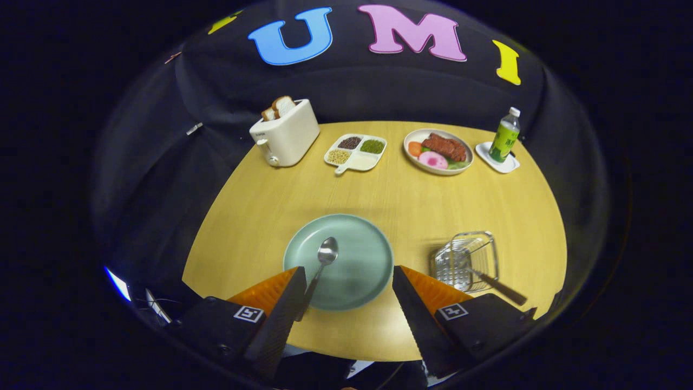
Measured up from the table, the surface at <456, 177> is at 0 inches.
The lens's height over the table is 12 inches.
